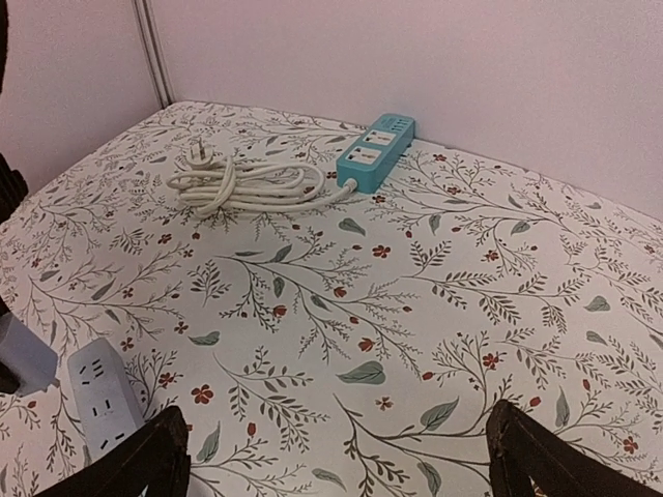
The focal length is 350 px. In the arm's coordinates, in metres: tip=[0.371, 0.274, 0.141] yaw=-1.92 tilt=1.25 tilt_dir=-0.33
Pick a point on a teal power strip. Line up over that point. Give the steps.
Teal power strip: pixel (375, 145)
Going straight down, the gripper lands at: (353, 488)
Offset right in the image ~ 0.048 m
Offset up in the image ~ 0.356 m
Image right, in the arm's axes = (cos(yaw), sin(yaw)) = (cos(-1.92), sin(-1.92)) = (-0.342, -0.940)
Image up, in the arm's axes = (-sin(yaw), cos(yaw)) = (0.940, -0.342)
Move = offset right * image right + offset up * image up = 0.048 * (-0.342, -0.940) + 0.356 * (0.940, -0.342) = (0.318, -0.167) m
Target = tip + move = (0.371, 0.274) + (0.318, -0.167) = (0.689, 0.107) m
Length of the move = sqrt(0.318**2 + (-0.167)**2) = 0.359 m
Lined up before the move (within 0.02 m)? 0.359 >= 0.02, so no
